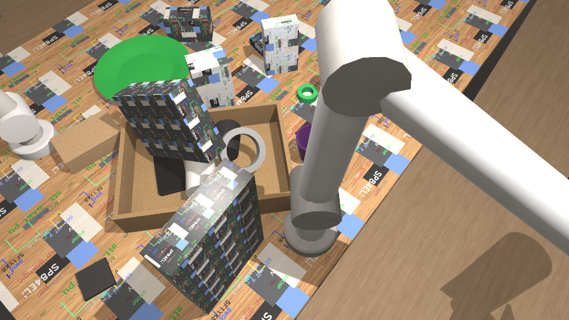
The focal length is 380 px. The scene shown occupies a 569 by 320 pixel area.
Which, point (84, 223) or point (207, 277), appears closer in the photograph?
point (207, 277)

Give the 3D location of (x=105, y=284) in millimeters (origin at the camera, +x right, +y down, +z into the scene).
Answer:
(-363, 252, 771)

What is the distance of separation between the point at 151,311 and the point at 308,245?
33.7 cm

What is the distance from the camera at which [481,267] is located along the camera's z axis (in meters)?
1.620

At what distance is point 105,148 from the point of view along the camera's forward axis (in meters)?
0.924

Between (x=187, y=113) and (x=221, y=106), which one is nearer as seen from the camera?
(x=187, y=113)

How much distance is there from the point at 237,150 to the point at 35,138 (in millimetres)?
493

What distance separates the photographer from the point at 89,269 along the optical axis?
0.787 m

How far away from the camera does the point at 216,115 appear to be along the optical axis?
0.930 metres

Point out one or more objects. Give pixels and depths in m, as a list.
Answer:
- phone [169, 175]: 0.898 m
- box [171, 120]: 0.740 m
- plate [140, 63]: 1.100 m
- tile [95, 279]: 0.776 m

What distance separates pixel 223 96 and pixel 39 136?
17.82 inches

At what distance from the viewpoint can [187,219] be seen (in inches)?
21.51

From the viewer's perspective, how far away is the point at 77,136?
0.911m

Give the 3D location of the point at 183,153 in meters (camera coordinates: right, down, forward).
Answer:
(-0.214, -0.013, 0.803)

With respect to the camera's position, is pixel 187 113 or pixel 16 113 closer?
pixel 187 113

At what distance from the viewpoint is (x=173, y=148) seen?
0.811 metres

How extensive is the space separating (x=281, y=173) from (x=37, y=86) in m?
0.739

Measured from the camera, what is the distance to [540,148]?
1.934m
